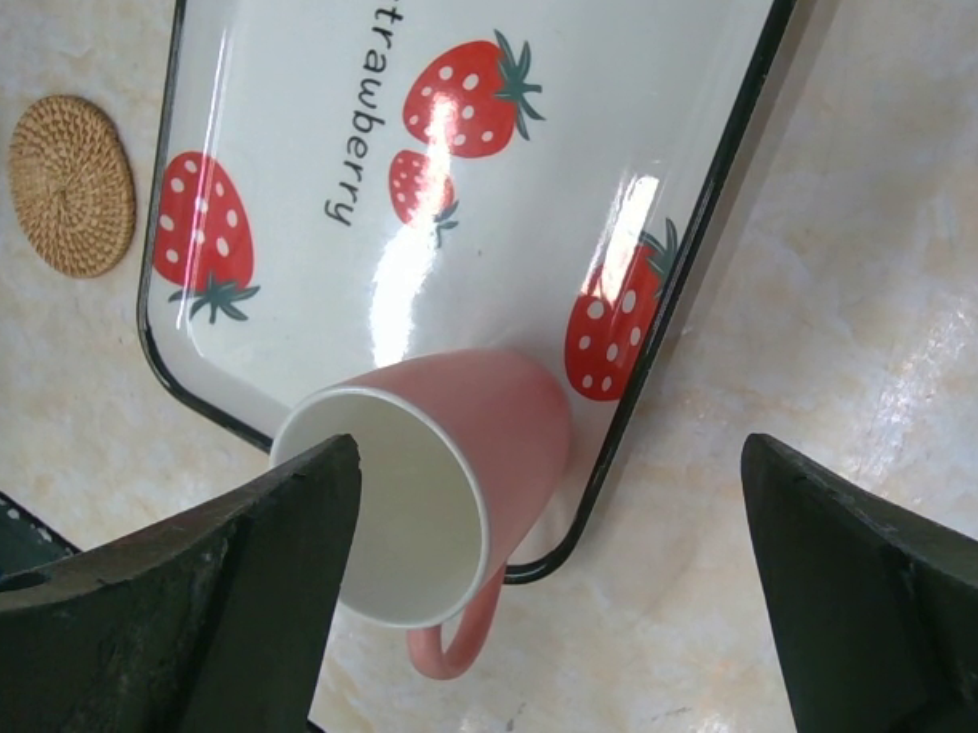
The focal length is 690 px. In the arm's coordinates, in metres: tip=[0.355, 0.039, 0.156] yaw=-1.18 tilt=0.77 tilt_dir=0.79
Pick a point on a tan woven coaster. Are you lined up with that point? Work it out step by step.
Tan woven coaster: at (71, 181)
Spot straight below the gripper: (681, 349)
Gap right in the picture ~ -0.345 m
Gap up in the picture ~ 0.074 m
Picture right, in the arm's axes = (cos(yaw), sin(yaw)) = (cos(-1.18), sin(-1.18)) = (0.381, -0.925)
Picture up, in the arm's axes = (-sin(yaw), cos(yaw)) = (0.925, 0.381)
Move = gap right * picture right + gap up * picture up = -0.345 * (0.381, -0.925) + 0.074 * (0.925, 0.381) = (-0.063, 0.347) m
Target = tip + move = (0.355, 0.039) + (-0.063, 0.347) = (0.292, 0.386) m
Distance to move = sqrt((-0.063)**2 + 0.347**2) = 0.353 m
Lined up (within 0.02 m)? 0.353 >= 0.02, so no
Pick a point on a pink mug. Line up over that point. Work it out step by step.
Pink mug: at (456, 420)
Spot straight below the gripper: (681, 349)
Gap right in the picture ~ -0.048 m
Gap up in the picture ~ -0.009 m
Picture right, in the arm's axes = (cos(yaw), sin(yaw)) = (cos(-1.18), sin(-1.18)) = (0.381, -0.925)
Picture up, in the arm's axes = (-sin(yaw), cos(yaw)) = (0.925, 0.381)
Move = gap right * picture right + gap up * picture up = -0.048 * (0.381, -0.925) + (-0.009) * (0.925, 0.381) = (-0.027, 0.041) m
Target = tip + move = (0.355, 0.039) + (-0.027, 0.041) = (0.328, 0.080) m
Distance to move = sqrt((-0.027)**2 + 0.041**2) = 0.049 m
Lined up before the move (within 0.02 m)? 0.049 >= 0.02, so no
